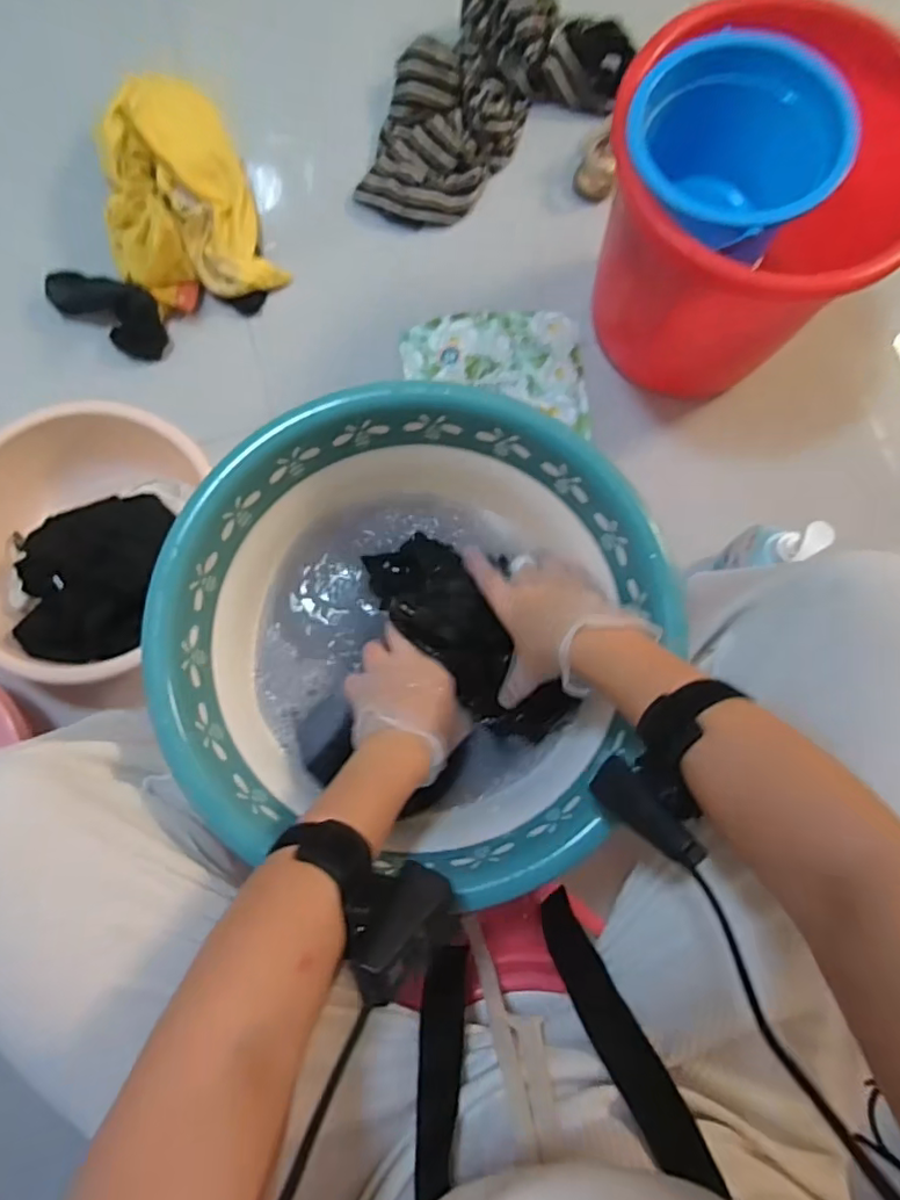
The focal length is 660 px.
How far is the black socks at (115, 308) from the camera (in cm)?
89.7
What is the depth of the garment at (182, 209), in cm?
90.4
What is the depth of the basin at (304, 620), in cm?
51.6
